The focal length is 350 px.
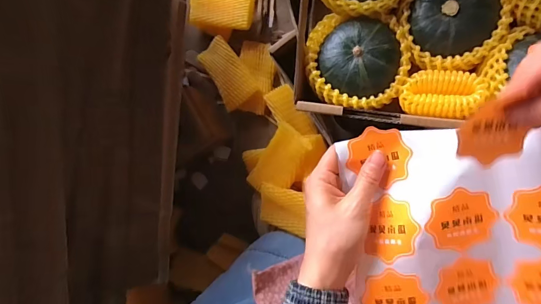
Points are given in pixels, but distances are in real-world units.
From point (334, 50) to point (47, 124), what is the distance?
0.27 metres

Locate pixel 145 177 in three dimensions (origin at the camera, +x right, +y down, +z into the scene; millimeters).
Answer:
(-168, 33, 506)

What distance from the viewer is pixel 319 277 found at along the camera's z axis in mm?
292

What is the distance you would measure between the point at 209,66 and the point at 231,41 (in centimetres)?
5.8

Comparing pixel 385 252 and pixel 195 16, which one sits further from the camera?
pixel 195 16

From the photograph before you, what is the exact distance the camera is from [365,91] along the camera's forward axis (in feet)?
1.17

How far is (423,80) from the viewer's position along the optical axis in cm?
34.2

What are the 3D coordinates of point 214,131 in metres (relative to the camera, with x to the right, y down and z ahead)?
(-0.082, -0.033, 0.549)

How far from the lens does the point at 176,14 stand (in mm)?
510

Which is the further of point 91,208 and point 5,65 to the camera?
point 91,208

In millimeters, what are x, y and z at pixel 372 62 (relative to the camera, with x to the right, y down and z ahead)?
(104, -91, 347)

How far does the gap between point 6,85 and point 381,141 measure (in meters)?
0.30

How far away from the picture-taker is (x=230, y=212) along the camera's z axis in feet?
2.17

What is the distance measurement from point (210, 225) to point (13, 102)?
0.42 meters

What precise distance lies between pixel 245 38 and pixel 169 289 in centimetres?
47.0

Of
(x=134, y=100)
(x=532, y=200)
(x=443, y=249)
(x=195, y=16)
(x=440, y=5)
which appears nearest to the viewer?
(x=532, y=200)

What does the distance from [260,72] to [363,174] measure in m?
0.35

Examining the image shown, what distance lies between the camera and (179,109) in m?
0.53

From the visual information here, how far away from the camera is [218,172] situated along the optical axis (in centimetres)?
65.8

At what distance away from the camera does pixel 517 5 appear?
1.029 ft

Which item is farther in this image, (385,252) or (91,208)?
(91,208)

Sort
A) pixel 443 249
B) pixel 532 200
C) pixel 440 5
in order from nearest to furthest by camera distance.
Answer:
pixel 532 200 → pixel 443 249 → pixel 440 5

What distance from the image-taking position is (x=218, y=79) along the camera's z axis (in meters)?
0.62
